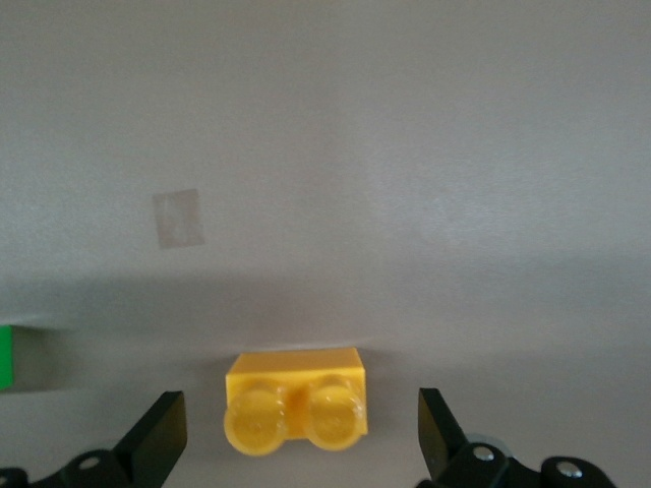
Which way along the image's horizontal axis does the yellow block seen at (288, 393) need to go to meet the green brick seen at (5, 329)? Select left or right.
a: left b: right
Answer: a
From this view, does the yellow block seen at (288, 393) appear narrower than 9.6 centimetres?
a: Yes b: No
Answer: a
